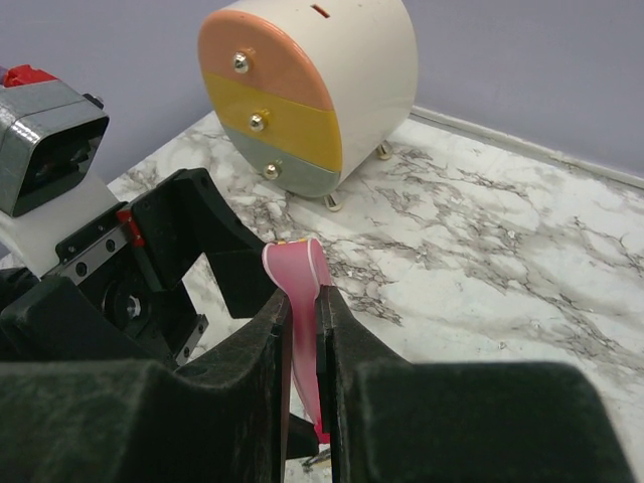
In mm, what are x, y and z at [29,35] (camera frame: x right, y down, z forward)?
(-413, -291, 550)

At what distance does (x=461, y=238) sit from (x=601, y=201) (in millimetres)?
187

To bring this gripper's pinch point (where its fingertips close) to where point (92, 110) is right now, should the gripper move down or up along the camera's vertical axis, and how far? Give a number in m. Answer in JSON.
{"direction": "up", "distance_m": 0.071}

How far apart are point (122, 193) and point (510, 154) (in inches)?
24.18

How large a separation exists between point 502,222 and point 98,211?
18.03 inches

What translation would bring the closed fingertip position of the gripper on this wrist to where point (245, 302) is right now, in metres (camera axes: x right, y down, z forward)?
(-0.043, 0.019, 0.103)

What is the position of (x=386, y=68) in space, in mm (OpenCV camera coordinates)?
(72, -199, 451)

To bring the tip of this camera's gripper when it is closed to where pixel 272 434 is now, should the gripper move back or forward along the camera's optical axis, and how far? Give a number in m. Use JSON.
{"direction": "back", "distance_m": 0.072}

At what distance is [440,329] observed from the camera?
423mm

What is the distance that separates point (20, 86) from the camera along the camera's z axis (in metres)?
0.141

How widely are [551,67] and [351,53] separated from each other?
287 mm

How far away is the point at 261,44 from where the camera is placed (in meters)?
0.399

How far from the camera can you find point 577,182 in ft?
1.718

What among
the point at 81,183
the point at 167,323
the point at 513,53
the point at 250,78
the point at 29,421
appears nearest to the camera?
the point at 29,421

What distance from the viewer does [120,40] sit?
63.7 centimetres

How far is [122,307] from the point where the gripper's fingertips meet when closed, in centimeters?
10.0

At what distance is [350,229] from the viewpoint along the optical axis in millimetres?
530

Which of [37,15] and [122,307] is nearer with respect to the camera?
[122,307]

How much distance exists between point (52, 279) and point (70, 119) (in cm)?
5.9

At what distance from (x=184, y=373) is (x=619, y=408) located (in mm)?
423

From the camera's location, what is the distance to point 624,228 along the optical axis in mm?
467

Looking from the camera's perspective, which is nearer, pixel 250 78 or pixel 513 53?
pixel 250 78

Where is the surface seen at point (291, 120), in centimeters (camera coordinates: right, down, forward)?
(-3.7, -13.9, 44.7)

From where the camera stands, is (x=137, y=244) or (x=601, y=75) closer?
(x=137, y=244)

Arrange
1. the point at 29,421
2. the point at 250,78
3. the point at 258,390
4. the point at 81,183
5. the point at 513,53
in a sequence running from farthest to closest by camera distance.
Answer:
the point at 513,53
the point at 250,78
the point at 81,183
the point at 258,390
the point at 29,421

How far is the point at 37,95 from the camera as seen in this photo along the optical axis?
0.142m

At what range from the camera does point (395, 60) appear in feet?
1.502
